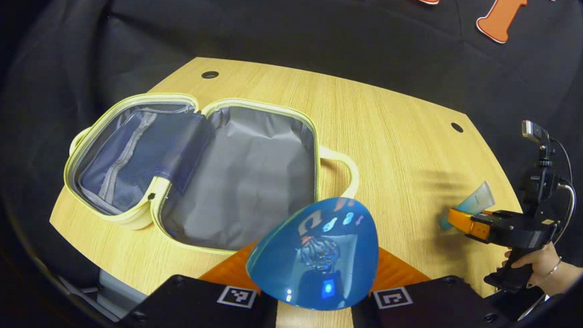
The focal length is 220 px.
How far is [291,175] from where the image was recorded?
1.217 ft

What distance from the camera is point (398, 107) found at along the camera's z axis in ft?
1.899

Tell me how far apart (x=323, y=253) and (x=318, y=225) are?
0.056 ft

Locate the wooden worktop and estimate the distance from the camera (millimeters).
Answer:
(395, 120), 527 millimeters

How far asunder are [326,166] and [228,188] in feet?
0.587

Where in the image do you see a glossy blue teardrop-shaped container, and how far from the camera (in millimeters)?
[315, 253], 90 millimeters

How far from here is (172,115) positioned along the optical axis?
38.8cm

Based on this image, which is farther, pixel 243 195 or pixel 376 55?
pixel 376 55

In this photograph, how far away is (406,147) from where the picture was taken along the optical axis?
1.476ft

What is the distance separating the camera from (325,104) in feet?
1.775

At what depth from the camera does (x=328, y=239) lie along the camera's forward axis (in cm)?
9.5

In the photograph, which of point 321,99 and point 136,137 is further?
point 321,99

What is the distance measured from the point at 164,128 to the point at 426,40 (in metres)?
0.726

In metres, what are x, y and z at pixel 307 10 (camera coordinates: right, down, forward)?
(0.031, -0.483, 0.449)

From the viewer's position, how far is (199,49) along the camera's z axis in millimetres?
625

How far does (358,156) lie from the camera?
418 millimetres

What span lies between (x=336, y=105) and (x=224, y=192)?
389mm

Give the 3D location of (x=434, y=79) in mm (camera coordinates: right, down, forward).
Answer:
(475, -315, 540)

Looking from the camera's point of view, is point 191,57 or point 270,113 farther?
point 191,57
